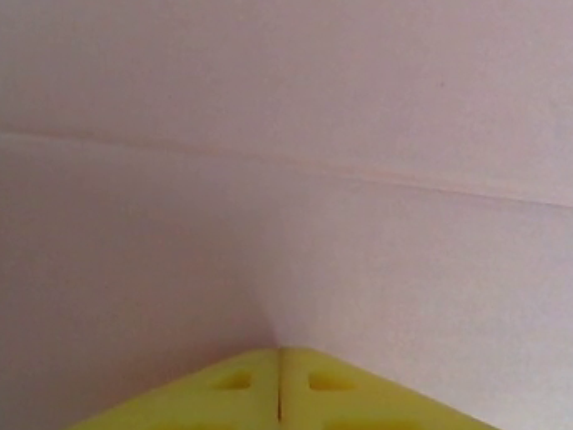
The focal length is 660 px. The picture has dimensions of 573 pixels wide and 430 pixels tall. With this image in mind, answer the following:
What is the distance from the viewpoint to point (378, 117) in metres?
0.096

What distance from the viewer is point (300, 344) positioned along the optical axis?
9.9cm

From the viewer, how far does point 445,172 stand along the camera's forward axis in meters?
0.100

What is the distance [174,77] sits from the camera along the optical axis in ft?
0.285

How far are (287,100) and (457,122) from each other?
2.7cm

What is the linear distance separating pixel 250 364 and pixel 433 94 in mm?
47

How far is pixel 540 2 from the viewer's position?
100 millimetres

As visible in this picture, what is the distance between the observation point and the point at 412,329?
103mm

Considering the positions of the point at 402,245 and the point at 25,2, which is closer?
the point at 25,2

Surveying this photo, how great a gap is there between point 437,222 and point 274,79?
34 mm

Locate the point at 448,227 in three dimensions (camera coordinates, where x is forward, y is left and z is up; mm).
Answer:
(102, -25, -2)

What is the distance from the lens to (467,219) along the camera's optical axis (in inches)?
4.05

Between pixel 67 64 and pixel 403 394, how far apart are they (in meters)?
0.058

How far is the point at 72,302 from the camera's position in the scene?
8.8cm

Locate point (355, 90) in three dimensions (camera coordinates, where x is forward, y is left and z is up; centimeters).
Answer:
(9.4, -1.0, 1.8)

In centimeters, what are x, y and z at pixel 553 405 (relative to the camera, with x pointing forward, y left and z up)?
(11.3, -4.4, -3.1)

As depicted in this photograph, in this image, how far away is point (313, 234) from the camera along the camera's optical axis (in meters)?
0.096

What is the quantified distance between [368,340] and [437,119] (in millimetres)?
35
